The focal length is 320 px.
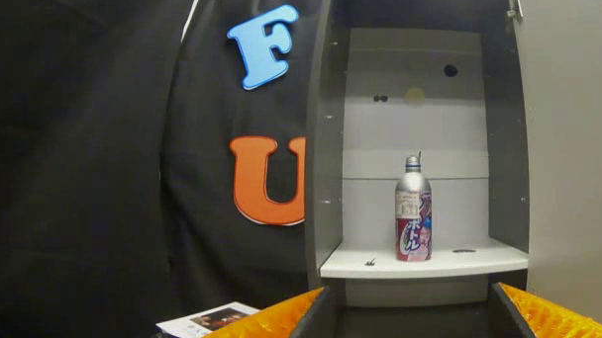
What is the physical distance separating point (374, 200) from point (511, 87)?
1.401 ft

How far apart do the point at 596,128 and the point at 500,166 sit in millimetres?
353

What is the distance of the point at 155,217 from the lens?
95.9cm

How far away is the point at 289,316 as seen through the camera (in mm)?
125

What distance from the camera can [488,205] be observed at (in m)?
0.659

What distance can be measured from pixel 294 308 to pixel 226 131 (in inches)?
38.54

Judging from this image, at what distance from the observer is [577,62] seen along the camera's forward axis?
25.9 centimetres

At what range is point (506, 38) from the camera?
18.83 inches

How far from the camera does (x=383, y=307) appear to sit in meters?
0.721

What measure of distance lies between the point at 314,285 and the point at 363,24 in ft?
2.285

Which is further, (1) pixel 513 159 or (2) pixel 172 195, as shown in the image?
(2) pixel 172 195

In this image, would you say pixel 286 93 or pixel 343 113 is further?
pixel 286 93

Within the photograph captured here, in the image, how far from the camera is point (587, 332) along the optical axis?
0.063 m

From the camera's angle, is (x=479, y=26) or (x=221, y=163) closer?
(x=479, y=26)

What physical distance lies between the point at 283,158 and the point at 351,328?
0.603 meters

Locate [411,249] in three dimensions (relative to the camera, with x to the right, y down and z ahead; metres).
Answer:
(0.176, 0.156, 0.492)

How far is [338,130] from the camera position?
682mm

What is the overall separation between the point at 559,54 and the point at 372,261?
0.475 m

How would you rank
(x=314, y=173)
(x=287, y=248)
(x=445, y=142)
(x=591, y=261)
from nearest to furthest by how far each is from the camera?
1. (x=591, y=261)
2. (x=314, y=173)
3. (x=445, y=142)
4. (x=287, y=248)

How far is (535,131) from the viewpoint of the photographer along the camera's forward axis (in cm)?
39.3

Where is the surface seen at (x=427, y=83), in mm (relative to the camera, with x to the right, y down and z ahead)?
(303, -244, 711)

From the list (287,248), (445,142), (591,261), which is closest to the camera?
(591,261)

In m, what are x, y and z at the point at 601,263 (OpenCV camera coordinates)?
(0.324, 0.137, 0.224)
